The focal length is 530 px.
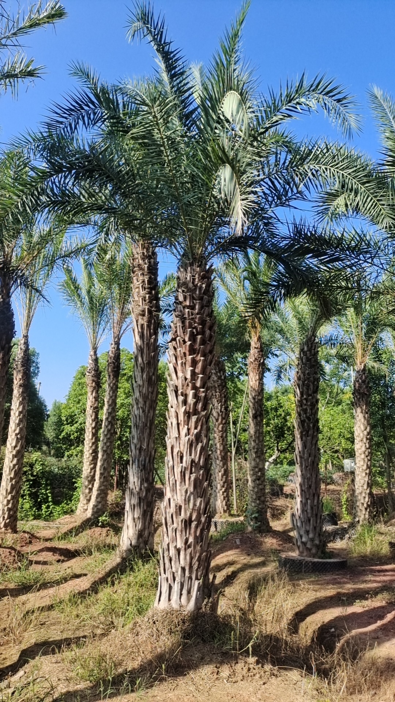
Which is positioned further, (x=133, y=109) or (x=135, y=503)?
(x=135, y=503)

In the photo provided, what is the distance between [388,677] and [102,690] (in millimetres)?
2996

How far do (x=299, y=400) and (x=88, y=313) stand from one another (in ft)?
28.7

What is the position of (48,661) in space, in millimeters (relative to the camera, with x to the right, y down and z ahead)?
(-1501, 3130, 5363)

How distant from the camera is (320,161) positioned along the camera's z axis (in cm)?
790

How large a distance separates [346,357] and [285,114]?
43.4ft

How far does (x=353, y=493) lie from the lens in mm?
22906

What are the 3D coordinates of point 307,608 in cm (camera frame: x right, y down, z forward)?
(163, 381, 789)

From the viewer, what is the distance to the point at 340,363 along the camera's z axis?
23281 millimetres

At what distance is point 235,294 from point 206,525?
11435mm

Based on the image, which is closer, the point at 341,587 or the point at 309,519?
the point at 341,587

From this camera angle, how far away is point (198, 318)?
23.2ft

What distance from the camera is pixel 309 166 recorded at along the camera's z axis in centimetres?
785

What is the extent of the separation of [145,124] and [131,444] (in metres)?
5.79

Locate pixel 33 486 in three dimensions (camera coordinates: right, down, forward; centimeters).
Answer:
(-614, 506, 1994)

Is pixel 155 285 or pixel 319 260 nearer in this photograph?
pixel 319 260

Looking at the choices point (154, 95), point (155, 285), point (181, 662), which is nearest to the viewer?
point (181, 662)

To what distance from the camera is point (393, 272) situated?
1040cm

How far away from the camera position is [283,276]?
926 centimetres

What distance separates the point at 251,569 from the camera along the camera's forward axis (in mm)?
10195

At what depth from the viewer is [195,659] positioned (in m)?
5.51

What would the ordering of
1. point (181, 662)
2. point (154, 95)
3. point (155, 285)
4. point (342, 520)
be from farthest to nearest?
1. point (342, 520)
2. point (155, 285)
3. point (154, 95)
4. point (181, 662)

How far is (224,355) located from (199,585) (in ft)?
45.4
